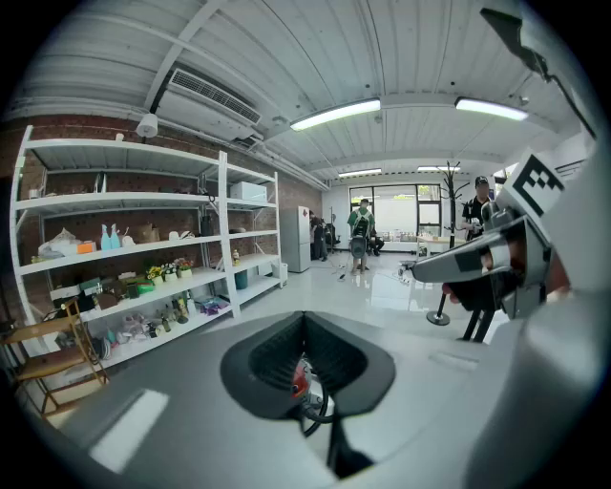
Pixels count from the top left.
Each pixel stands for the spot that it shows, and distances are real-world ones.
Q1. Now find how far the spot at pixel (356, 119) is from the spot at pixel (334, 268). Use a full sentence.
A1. A string stretched from the spot at pixel (334, 268) to the spot at pixel (356, 119) would measure 3.04m.

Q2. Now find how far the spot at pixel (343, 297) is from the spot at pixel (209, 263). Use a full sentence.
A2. A string stretched from the spot at pixel (209, 263) to the spot at pixel (343, 297) would measure 1.96m.

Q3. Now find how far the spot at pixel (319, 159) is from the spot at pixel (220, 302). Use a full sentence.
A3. A string stretched from the spot at pixel (220, 302) to the spot at pixel (319, 159) would measure 3.85m.

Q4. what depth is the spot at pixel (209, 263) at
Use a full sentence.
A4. Measured from the camera, the spot at pixel (209, 263) is 1.78m away.

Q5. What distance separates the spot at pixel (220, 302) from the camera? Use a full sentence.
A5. The estimated depth of the spot at pixel (220, 302) from the camera is 1.46m.

